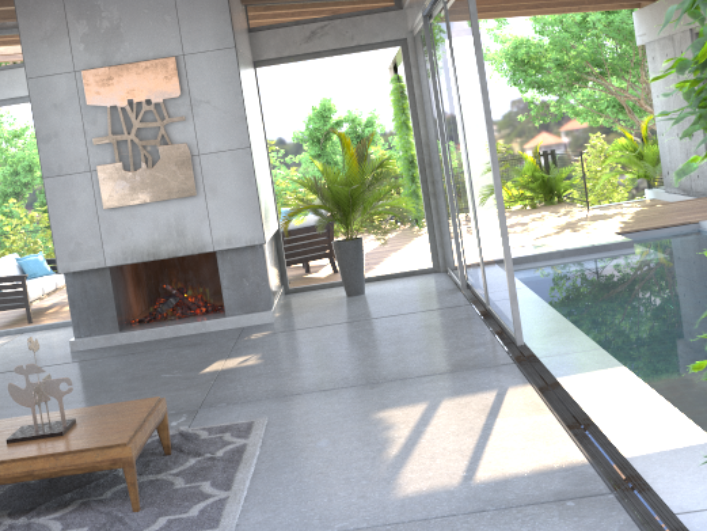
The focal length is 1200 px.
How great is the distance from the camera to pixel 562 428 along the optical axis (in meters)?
6.32

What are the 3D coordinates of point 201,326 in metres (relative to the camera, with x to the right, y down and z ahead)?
(-1.48, 0.59, 11.70)

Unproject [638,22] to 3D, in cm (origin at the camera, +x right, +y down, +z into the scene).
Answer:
(478, -408, 2017)

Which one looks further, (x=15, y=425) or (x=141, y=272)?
(x=141, y=272)

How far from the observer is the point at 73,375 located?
10286 millimetres

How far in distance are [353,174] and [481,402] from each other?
5653 mm

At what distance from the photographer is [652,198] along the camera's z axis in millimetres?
20981

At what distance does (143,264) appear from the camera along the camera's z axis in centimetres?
1361

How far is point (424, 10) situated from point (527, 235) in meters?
5.55

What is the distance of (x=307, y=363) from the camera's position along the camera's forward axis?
9.25 m

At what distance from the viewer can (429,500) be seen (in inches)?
214

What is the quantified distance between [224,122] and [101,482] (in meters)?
5.59

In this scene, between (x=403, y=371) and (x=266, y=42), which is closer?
(x=403, y=371)

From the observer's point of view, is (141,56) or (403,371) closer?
(403,371)

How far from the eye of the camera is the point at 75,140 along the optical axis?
1151 cm

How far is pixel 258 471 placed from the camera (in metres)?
6.33

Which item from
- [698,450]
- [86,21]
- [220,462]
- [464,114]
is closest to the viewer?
[698,450]

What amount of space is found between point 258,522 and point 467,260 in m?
6.69

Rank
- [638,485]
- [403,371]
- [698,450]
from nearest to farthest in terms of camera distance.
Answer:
[638,485] → [698,450] → [403,371]

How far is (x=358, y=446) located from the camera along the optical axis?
6557mm

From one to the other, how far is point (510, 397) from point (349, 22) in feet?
23.9

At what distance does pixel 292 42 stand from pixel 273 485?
828 cm

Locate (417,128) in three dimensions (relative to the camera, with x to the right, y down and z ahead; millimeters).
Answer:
(721, -1556, 13611)
